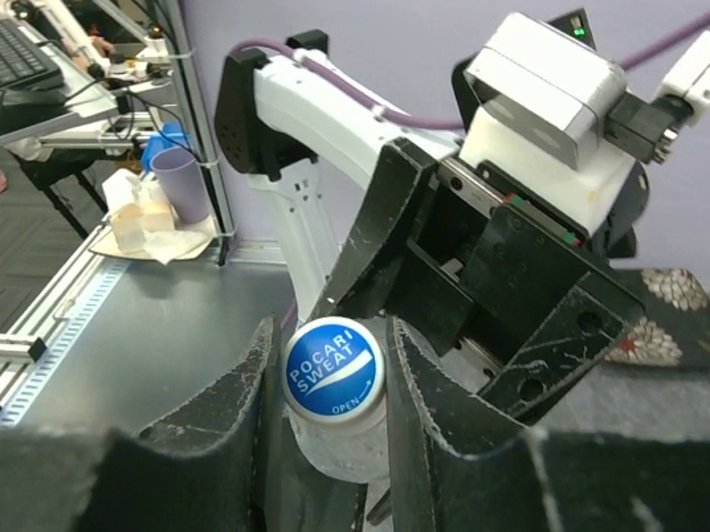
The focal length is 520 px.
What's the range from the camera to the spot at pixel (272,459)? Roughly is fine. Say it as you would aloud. Ninety-six millimetres
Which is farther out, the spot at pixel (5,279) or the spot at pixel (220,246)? The spot at pixel (5,279)
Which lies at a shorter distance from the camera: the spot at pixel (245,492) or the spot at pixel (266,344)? The spot at pixel (245,492)
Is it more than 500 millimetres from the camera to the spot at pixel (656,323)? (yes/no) Yes
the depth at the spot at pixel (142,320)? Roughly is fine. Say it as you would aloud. Eight hundred fifteen millimetres
